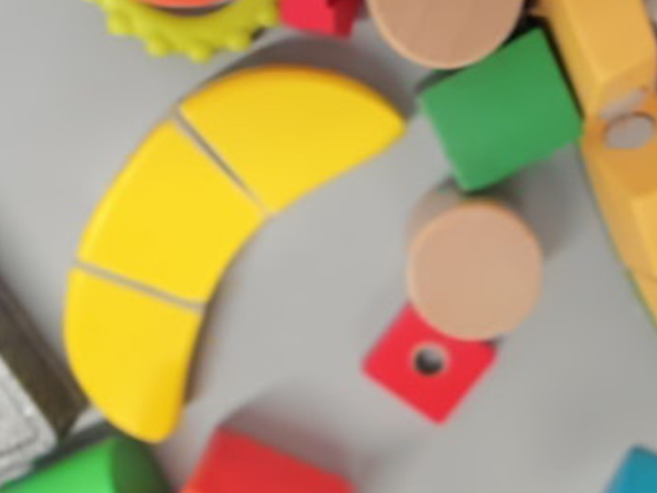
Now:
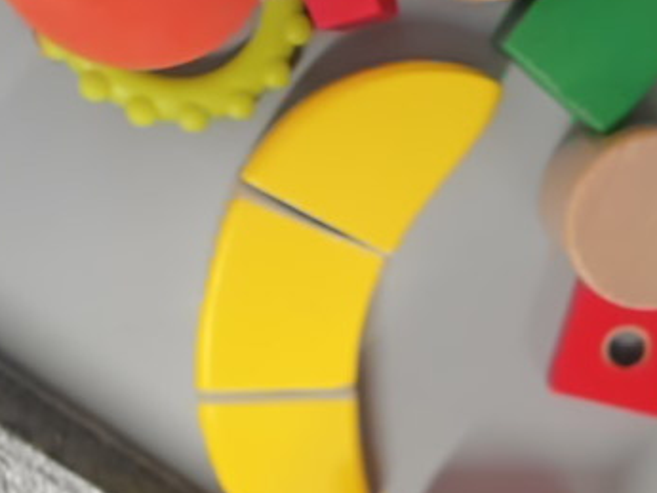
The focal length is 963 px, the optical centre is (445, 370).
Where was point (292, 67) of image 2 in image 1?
[252, 40]
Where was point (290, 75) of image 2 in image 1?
[248, 45]
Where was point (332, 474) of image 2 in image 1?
[159, 366]
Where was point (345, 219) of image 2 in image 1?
[247, 174]
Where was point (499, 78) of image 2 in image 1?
[407, 120]
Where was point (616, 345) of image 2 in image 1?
[422, 356]
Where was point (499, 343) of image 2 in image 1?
[333, 318]
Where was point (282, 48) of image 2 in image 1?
[250, 23]
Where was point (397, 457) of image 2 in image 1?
[217, 376]
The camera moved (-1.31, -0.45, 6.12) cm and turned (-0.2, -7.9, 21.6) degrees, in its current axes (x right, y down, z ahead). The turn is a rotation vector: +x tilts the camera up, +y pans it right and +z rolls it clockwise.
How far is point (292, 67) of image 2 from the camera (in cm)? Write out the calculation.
Same point in image 1: (252, 40)
Lens distortion: small
Corrected for the turn = (252, 40) rotated by (0.2, 7.9, -21.6) degrees = (279, 112)
Disparity in y = 112 - 67 = 45 px
Pixels from centre = 112 - 370 = -258 px
Depth = (focal length × move down - pixels from centre × move ahead) / disparity = (963 × (-0.45) - (-258) × 6.12) / 45 = (-433.35 - (-1578.96)) / 45 = 1145.61 / 45 = 25.5 cm
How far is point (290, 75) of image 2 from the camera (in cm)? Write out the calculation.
Same point in image 1: (248, 45)
Lens distortion: small
Corrected for the turn = (248, 45) rotated by (0.2, 7.9, -21.6) degrees = (277, 119)
Disparity in y = 119 - 75 = 44 px
Pixels from centre = 119 - 370 = -251 px
Depth = (focal length × move down - pixels from centre × move ahead) / disparity = (963 × (-0.45) - (-251) × 6.12) / 44 = (-433.35 - (-1536.12)) / 44 = 1102.77 / 44 = 25.1 cm
